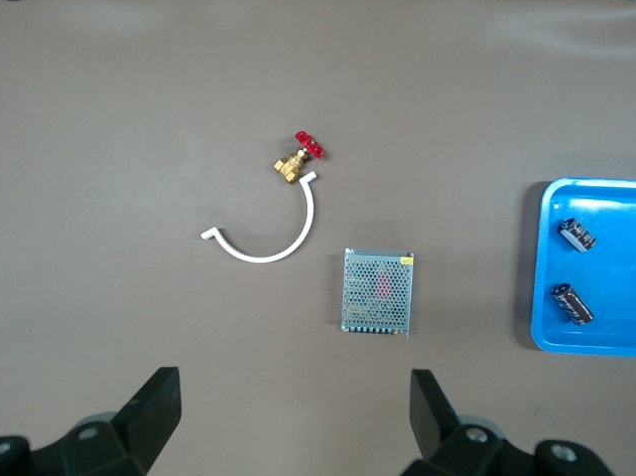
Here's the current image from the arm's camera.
Point to any capacitors.
column 577, row 232
So how far is the spot at pixel column 273, row 53 from the spot at pixel column 622, row 120 in meters?
About 0.544m
How far is the spot at pixel column 513, row 128 from where the picture was taken in meters?
About 0.598m
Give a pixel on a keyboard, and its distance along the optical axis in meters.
No keyboard in this image
